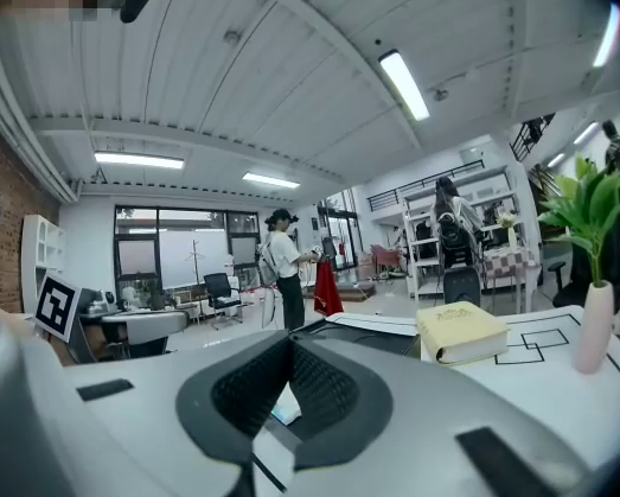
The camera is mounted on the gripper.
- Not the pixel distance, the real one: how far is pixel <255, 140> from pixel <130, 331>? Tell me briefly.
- A string stretched from pixel <255, 140> to pixel <130, 331> would measure 2.9m.
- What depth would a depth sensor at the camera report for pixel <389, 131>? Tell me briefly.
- From where the picture was taken, pixel <389, 131> is about 2.6m away.
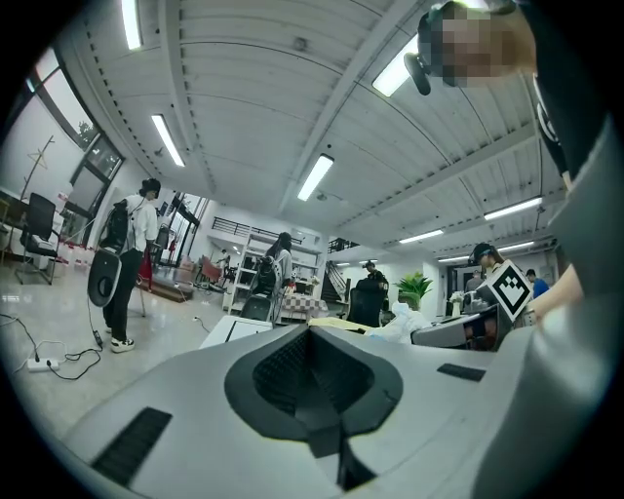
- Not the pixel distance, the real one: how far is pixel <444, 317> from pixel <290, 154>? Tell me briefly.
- A string stretched from pixel <444, 317> to pixel <290, 154> would measure 7.5m.
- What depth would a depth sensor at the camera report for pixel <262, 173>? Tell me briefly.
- From where the picture was taken, pixel <262, 173> is about 2.7m away.
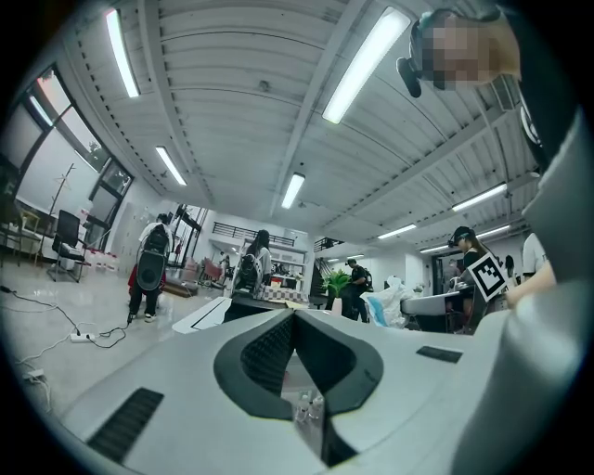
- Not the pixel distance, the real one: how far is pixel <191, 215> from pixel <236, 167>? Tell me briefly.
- A string stretched from pixel <191, 215> to pixel <236, 167> would measure 4.1m.
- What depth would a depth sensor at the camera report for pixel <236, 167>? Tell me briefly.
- From where the picture was taken, pixel <236, 167> is about 2.6m away.
